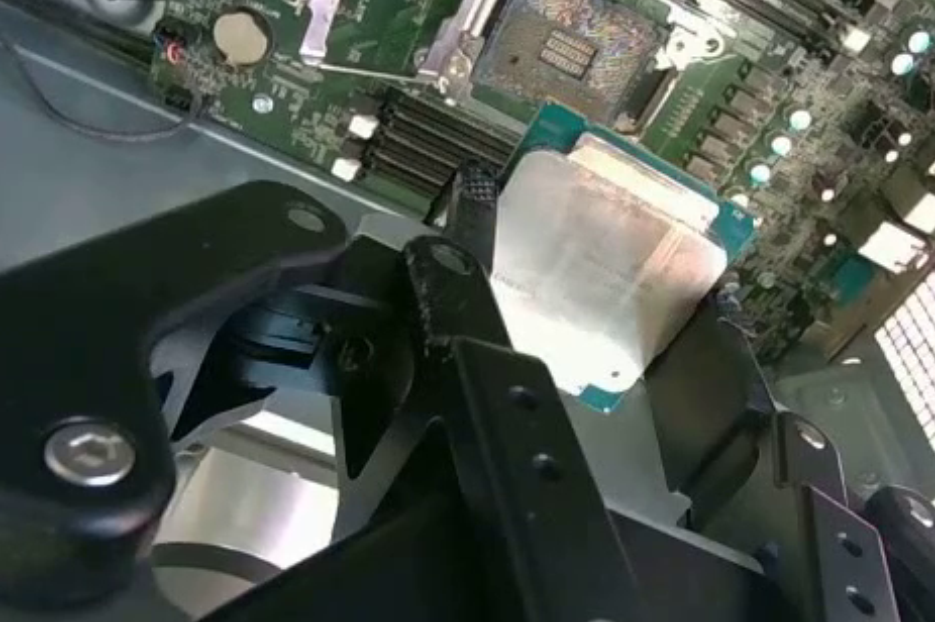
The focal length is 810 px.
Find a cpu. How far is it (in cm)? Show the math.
Pixel: (598, 243)
Edge pixels: (499, 193), (684, 323)
Size in pixels = √((684 − 499)² + (323 − 193)²) = 226 px
Real size ≈ 4.3 cm
Distance = focal length × real size ÷ size in pixels = 810 × 4.3 ÷ 226 = 15.4 cm
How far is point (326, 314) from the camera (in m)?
0.102
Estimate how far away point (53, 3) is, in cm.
31.3
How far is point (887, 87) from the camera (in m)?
0.310
